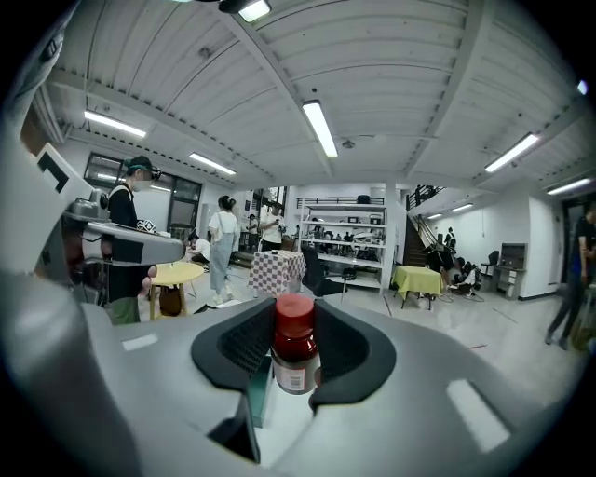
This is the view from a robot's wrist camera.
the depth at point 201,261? 326.2 centimetres
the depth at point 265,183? 463.0 centimetres
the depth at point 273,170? 392.9 centimetres
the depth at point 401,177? 291.5 centimetres
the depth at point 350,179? 350.9 centimetres
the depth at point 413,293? 250.2 centimetres
